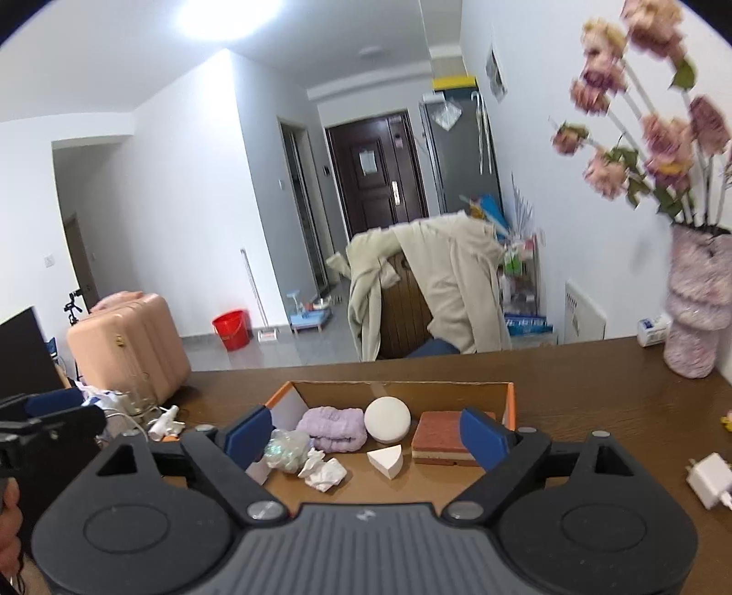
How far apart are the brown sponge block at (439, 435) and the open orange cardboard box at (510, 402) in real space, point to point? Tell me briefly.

0.094 meters or so.

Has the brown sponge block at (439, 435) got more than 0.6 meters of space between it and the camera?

no

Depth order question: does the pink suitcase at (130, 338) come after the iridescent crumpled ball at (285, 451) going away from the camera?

yes

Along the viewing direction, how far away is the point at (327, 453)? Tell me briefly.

I'd estimate 0.444 meters.

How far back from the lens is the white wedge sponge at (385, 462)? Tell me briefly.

0.381 meters or so.

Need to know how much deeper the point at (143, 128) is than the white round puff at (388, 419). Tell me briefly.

The gap is 1.991 meters.

